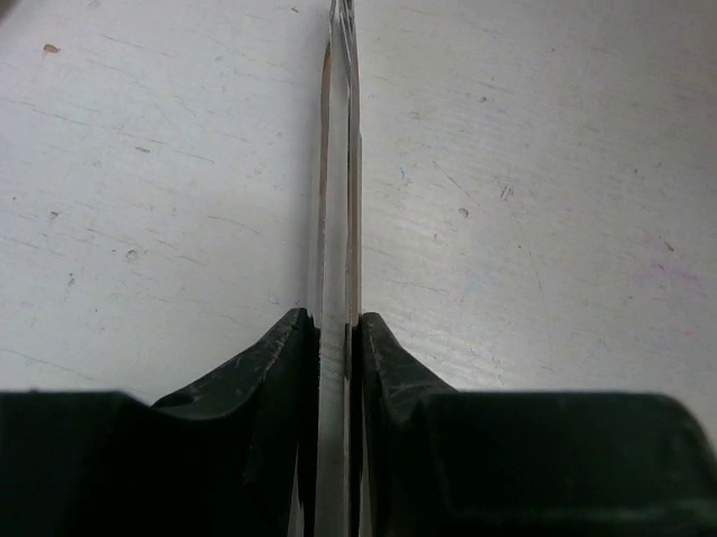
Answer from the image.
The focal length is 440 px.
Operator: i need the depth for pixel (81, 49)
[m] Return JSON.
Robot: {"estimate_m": 0.186}
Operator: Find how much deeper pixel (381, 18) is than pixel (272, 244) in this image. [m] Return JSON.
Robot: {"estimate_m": 0.038}
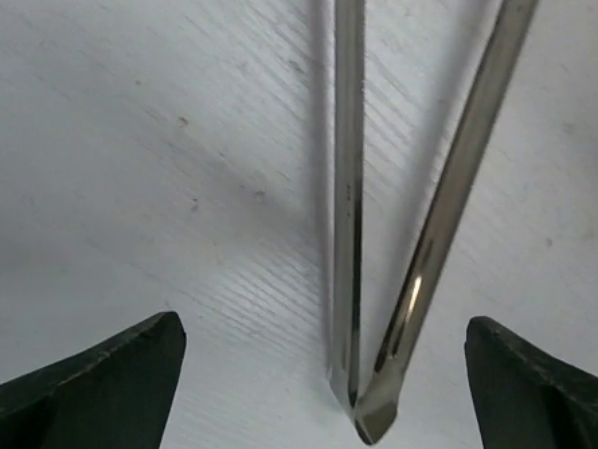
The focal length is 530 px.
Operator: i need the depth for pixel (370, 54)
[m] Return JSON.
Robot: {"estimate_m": 0.181}
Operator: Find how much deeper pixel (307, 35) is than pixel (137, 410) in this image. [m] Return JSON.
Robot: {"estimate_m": 0.053}
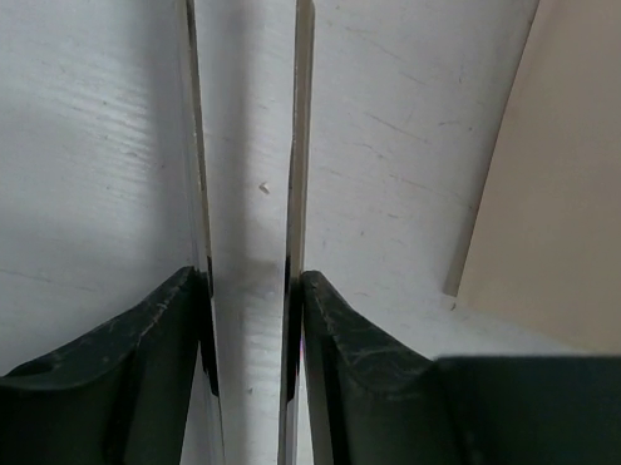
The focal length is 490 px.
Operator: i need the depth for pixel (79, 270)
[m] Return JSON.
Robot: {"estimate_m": 0.134}
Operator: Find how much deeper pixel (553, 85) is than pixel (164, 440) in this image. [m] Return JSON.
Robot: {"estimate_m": 0.079}
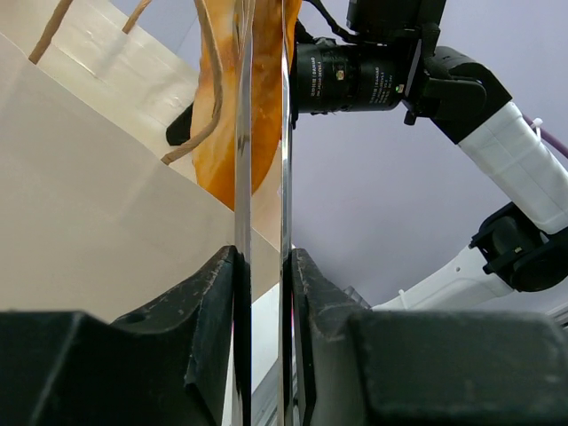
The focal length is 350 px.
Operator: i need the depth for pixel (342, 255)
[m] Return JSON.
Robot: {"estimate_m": 0.870}
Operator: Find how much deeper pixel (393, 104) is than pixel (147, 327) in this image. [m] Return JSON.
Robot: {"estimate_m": 0.244}
